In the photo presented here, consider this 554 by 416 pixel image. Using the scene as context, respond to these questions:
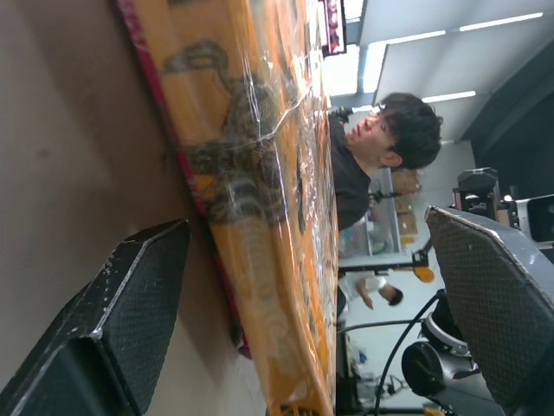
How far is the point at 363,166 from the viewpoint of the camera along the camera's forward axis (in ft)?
3.261

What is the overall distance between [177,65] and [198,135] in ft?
0.052

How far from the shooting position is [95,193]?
0.079 meters

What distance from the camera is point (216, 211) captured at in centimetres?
8.8

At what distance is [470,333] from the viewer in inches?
3.11

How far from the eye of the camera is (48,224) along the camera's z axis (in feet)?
0.223

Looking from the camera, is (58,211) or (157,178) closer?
(58,211)

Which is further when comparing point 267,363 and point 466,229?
point 267,363

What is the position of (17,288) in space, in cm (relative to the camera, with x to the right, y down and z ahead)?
(-4.7, 1.4, 6.1)

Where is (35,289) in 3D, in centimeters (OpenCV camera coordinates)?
(-4.6, 1.5, 6.4)

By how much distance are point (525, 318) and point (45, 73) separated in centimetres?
10.6

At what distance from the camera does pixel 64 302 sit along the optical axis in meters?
0.068

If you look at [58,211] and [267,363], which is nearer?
[58,211]

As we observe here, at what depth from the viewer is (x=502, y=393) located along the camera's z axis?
0.223ft

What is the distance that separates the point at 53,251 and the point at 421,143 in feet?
3.317

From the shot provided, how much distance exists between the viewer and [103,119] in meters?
0.080

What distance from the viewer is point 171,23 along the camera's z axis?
0.226 ft

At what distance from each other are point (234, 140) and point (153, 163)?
0.027 metres

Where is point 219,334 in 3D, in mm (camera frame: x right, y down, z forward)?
(-23, 51, 137)

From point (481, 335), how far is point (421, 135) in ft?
3.198
